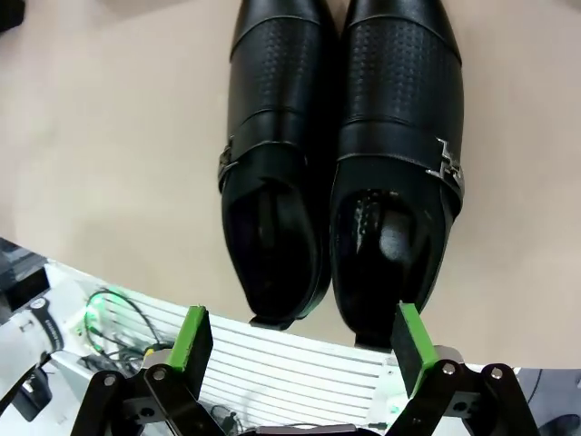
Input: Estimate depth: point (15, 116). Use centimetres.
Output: 37.2 cm
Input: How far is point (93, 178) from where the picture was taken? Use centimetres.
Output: 34.7 cm
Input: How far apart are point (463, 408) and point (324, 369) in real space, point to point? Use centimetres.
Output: 45.6 cm
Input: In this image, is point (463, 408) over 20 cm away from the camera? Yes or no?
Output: no
